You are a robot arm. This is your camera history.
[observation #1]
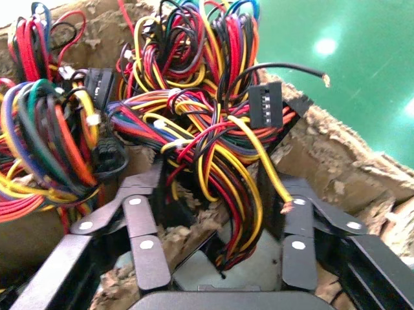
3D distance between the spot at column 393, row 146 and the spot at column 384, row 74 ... 46 centimetres
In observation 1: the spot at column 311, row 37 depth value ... 168 centimetres
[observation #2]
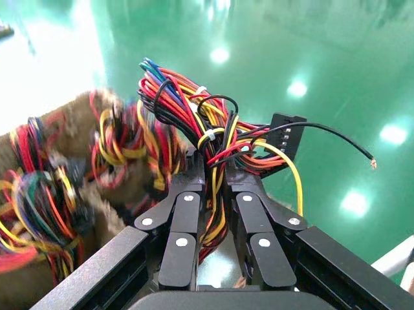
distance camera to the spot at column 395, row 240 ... 119 centimetres
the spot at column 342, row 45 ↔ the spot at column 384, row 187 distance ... 133 centimetres
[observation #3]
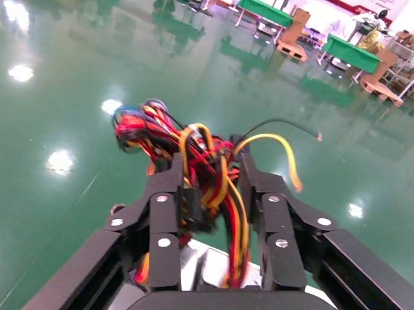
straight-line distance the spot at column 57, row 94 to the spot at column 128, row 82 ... 60 centimetres
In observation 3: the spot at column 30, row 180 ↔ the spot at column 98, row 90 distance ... 96 centimetres
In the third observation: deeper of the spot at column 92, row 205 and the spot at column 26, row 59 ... The spot at column 26, row 59
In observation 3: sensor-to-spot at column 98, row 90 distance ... 206 centimetres
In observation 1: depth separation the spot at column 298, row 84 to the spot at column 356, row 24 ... 27 centimetres
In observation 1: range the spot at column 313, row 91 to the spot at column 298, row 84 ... 9 centimetres
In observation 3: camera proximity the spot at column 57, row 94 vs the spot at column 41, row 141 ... The spot at column 41, row 141
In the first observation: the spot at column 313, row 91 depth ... 146 centimetres
